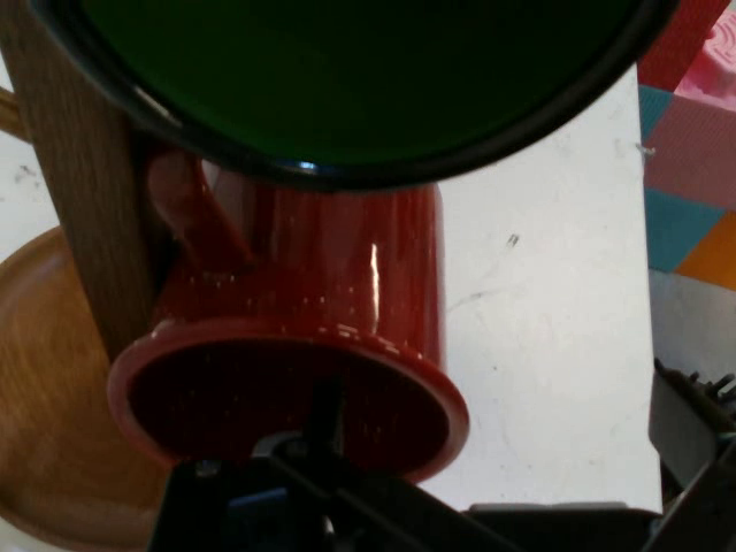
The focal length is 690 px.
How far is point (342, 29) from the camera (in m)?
0.105
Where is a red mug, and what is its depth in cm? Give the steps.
Position in the image: (294, 288)
Edges: (156, 305), (443, 344)
Span in the image = √((443 − 156)² + (344 − 305)²) = 290 px
Actual span ≈ 7.7 cm
Depth = focal length × actual span / span in the image = 690 × 7.7 / 290 = 18.3 cm
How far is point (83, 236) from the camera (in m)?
0.185
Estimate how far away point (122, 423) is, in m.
0.199
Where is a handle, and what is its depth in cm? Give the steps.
Position in the image: (182, 198)
Edges: (159, 154), (228, 272)
Span in the image = √((228 − 159)² + (272 − 154)²) = 137 px
Actual span ≈ 3.4 cm
Depth = focal length × actual span / span in the image = 690 × 3.4 / 137 = 17.1 cm
